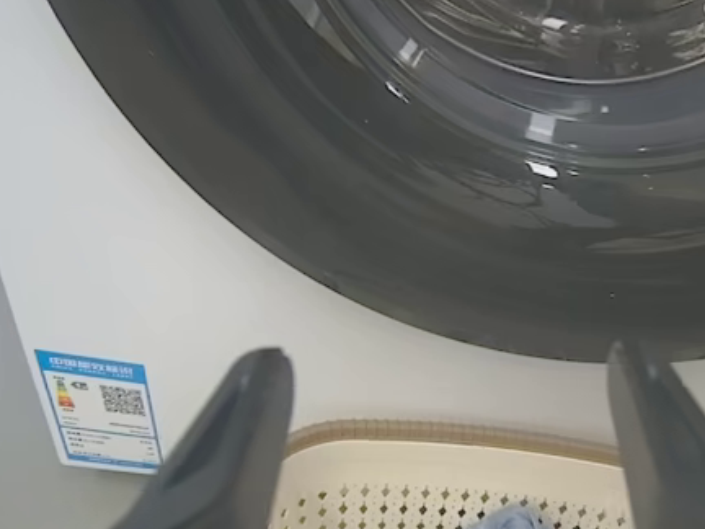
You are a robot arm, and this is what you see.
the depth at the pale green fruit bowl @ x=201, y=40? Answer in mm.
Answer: I'd need a view that shows the pale green fruit bowl, and this one doesn't.
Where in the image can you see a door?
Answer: x=211, y=62
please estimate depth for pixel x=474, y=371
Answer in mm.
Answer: Around 470 millimetres.
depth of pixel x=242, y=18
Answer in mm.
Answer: Roughly 338 millimetres from the viewpoint.
